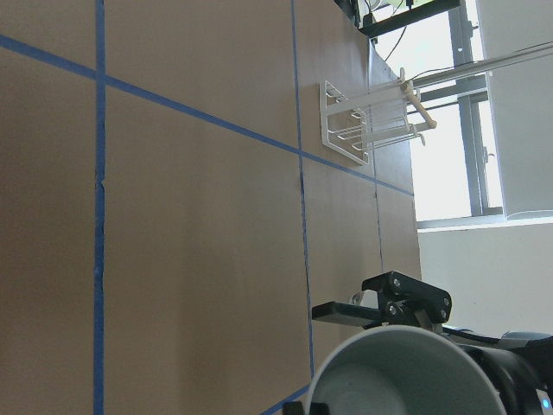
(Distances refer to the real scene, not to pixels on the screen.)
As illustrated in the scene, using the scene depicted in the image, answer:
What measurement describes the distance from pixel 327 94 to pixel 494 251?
1.854 metres

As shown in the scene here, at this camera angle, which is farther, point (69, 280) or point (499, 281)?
point (499, 281)

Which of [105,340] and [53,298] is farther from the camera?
[105,340]

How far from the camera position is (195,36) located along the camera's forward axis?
0.511m

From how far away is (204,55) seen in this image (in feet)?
1.712

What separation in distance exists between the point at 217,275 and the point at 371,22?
123.3 cm

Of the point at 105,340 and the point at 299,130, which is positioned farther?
the point at 299,130

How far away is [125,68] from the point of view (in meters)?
0.414

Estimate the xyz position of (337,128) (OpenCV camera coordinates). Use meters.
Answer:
(0.131, -0.176, 0.870)

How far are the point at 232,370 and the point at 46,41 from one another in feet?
1.335

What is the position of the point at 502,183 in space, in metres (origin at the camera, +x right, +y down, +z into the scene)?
(1.269, -0.147, 2.260)

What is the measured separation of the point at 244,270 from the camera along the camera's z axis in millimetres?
546

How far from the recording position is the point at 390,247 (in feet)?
3.624

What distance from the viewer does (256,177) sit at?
0.592m

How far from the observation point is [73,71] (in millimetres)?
364

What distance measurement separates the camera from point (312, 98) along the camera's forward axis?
2.567 feet

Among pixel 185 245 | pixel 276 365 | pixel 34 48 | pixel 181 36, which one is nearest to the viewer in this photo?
pixel 34 48

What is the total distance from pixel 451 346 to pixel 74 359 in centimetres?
29.6

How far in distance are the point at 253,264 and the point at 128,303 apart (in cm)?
21.0

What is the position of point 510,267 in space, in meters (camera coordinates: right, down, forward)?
(1.277, 0.316, 2.197)

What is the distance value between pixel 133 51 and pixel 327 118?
458 millimetres

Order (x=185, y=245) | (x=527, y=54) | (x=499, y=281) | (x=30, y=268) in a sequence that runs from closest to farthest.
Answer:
(x=30, y=268) → (x=185, y=245) → (x=527, y=54) → (x=499, y=281)

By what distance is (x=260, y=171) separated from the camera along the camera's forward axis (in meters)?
0.605
